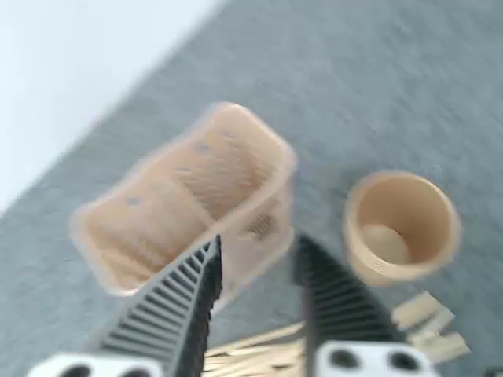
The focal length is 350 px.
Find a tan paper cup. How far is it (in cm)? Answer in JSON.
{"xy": [402, 225], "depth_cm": 33.1}
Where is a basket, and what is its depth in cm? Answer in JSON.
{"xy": [218, 180], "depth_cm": 32.4}
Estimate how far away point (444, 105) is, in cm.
42.2
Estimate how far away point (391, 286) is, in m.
0.344
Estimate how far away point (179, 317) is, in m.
0.088
